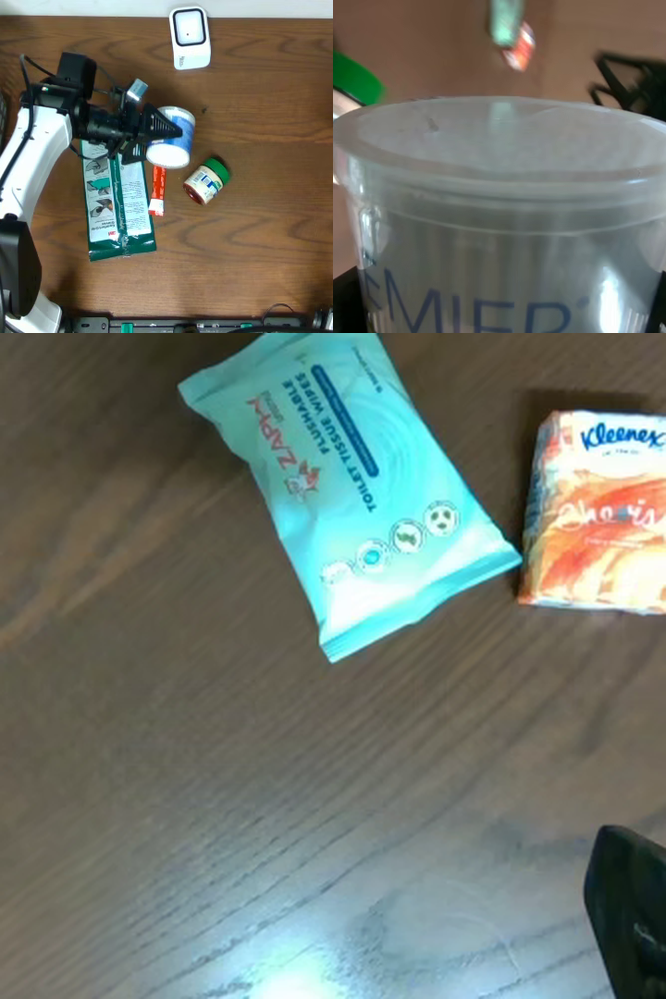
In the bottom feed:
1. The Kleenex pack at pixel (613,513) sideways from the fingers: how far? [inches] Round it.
right 5in
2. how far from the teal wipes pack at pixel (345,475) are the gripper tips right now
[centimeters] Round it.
~19cm
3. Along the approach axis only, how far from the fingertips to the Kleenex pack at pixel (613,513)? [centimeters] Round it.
~17cm
